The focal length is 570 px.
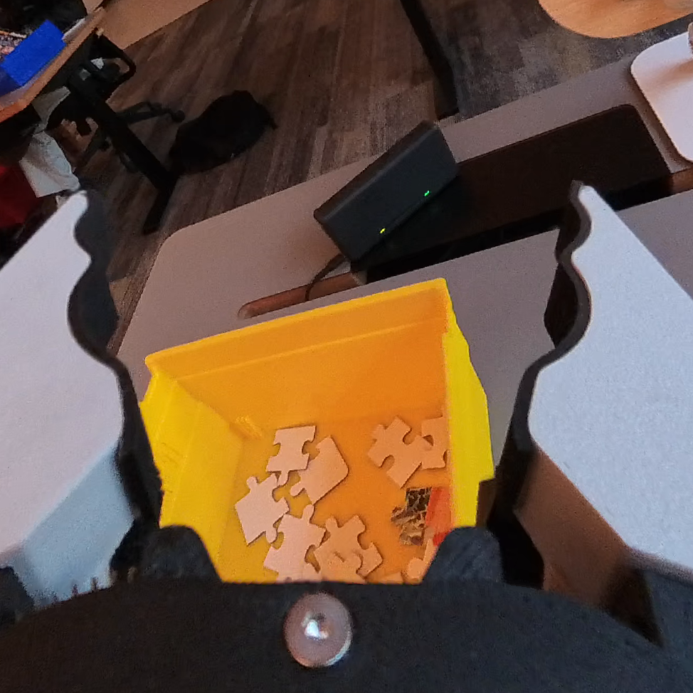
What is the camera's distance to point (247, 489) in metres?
0.423

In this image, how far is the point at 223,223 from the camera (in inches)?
25.35

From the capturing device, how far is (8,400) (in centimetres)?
7.9

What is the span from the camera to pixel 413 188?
475 millimetres

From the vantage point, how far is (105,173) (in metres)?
2.961

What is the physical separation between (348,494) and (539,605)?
1.082ft

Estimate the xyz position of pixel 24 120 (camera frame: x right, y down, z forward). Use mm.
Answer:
(-1167, -828, 1917)

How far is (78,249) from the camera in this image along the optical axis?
10.4cm

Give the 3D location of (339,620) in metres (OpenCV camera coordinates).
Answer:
(-0.001, 0.023, 0.058)

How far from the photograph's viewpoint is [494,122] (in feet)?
1.672

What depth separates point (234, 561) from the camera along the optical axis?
398 millimetres

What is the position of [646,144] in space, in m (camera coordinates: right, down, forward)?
(0.225, -0.156, 0.412)

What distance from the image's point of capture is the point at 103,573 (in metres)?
0.079
